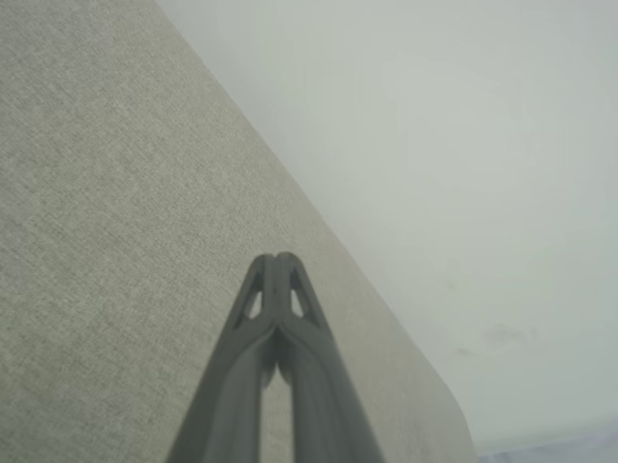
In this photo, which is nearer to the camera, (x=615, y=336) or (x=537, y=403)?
(x=615, y=336)

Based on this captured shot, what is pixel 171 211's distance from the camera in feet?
0.78

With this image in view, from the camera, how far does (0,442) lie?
0.407ft

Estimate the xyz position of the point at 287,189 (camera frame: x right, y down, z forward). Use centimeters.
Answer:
(-2.2, -4.3, 40.0)

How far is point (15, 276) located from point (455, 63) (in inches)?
21.99

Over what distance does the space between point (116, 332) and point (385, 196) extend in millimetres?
549

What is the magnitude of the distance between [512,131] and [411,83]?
0.549 feet

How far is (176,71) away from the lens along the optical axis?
0.32 m

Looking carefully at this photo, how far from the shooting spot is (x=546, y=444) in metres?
1.07

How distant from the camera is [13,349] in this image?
0.450 ft

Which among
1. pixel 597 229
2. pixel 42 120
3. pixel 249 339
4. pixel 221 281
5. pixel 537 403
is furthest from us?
pixel 537 403

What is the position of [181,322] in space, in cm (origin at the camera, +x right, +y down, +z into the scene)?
(-6.7, 4.8, 20.7)

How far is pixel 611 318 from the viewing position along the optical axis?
79.0cm

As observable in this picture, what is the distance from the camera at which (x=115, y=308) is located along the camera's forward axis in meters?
0.18

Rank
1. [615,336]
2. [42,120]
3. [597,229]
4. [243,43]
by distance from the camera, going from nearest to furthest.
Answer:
[42,120]
[243,43]
[597,229]
[615,336]

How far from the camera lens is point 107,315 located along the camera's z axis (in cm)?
17.3

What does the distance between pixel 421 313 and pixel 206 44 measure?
62.8cm

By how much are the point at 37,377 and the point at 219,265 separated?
0.12 meters

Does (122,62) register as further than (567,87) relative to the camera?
No

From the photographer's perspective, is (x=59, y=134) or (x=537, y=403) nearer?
(x=59, y=134)

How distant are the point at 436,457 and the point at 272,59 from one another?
0.53m

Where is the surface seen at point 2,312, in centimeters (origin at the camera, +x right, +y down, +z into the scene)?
(-11.2, 3.0, 13.9)

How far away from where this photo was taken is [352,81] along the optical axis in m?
0.57
